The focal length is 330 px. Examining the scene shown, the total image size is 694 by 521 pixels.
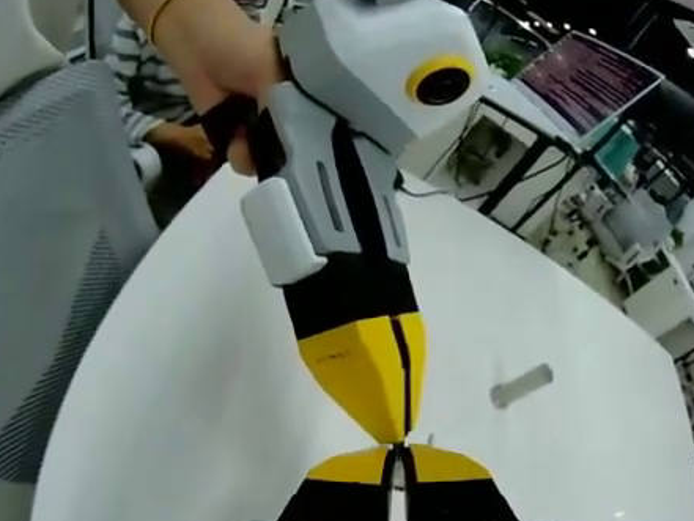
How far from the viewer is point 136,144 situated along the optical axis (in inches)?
20.78

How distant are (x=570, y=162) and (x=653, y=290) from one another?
1.904 m

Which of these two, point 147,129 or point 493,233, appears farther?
point 147,129

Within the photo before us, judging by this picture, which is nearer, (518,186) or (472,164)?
(518,186)

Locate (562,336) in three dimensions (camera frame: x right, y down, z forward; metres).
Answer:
(0.307, 0.102, 0.397)

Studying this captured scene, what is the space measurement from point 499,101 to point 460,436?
1.507ft

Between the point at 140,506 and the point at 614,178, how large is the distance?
6.409 feet

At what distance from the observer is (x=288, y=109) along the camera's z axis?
10.3 cm

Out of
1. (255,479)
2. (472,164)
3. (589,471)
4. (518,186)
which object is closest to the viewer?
(255,479)

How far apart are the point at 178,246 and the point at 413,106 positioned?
22.0 centimetres

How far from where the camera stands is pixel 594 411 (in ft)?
1.065

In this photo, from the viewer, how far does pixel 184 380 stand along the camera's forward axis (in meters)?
0.195

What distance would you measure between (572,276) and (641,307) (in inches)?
117.26

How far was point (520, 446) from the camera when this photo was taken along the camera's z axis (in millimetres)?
253

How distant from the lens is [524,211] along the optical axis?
189.4 cm

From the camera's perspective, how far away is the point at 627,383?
1.330ft

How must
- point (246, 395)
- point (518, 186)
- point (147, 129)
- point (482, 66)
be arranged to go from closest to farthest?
point (482, 66) < point (246, 395) < point (147, 129) < point (518, 186)

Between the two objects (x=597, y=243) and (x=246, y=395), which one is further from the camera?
(x=597, y=243)

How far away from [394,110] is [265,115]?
0.053 metres

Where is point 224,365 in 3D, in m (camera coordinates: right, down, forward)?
(-0.087, 0.070, 0.213)

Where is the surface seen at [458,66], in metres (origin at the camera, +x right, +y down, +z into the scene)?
(0.038, -0.073, 0.104)

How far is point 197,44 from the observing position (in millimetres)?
125

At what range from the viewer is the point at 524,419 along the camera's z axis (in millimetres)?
277
